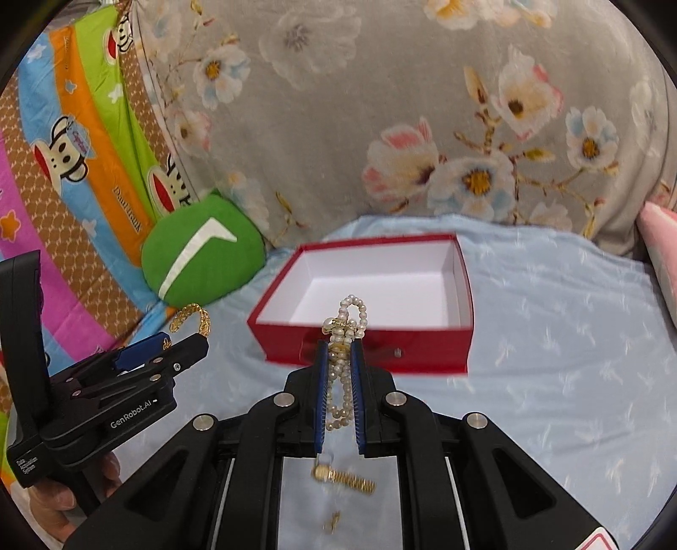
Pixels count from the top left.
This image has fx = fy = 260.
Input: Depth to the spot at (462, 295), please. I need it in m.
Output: Around 0.390 m.
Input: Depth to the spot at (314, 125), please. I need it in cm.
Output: The spot at (314, 125) sits about 48.8 cm away.
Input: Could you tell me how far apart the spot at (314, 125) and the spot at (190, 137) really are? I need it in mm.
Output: The distance is about 367 mm.
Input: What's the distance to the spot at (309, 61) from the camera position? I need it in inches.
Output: Approximately 14.9 in.
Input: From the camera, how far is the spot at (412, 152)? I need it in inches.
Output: Approximately 19.1 in.
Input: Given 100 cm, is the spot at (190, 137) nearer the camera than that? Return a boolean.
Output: True
